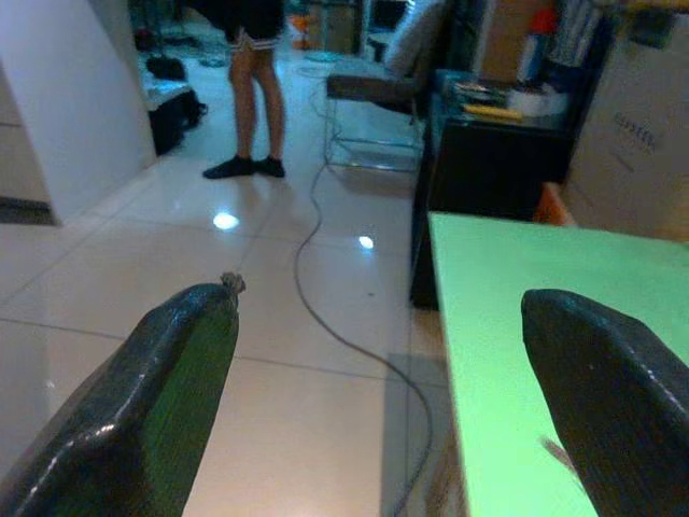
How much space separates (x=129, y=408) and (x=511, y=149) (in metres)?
0.95

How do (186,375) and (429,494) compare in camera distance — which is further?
(429,494)

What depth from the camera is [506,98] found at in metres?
0.99

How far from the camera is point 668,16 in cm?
60.0

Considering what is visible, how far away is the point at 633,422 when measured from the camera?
0.214 ft

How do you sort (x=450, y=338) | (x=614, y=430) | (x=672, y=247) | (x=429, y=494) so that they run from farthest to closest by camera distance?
(x=429, y=494), (x=672, y=247), (x=450, y=338), (x=614, y=430)

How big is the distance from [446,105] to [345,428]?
28.79 inches

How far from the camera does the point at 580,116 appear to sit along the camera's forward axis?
0.82 metres

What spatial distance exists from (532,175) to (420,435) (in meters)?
0.60

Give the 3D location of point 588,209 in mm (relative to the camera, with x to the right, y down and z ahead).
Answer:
(421, -90, 762)

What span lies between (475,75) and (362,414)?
3.104 feet

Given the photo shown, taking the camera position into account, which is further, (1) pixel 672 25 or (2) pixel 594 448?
(1) pixel 672 25

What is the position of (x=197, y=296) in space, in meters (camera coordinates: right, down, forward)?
(-0.029, 0.007, 0.084)

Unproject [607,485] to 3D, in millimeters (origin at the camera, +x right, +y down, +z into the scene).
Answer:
(42, 37, 71)

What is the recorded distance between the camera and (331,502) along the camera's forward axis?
2.591 feet

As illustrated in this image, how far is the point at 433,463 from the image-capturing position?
2.810ft

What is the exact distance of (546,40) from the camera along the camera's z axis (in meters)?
1.09

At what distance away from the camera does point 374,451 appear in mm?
864

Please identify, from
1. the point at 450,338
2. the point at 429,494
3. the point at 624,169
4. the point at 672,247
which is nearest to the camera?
the point at 450,338

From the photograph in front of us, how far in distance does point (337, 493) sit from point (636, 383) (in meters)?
0.85

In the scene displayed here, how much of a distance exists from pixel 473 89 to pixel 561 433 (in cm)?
109.9

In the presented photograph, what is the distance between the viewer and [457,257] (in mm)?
485

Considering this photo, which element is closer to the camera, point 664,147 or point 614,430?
point 614,430
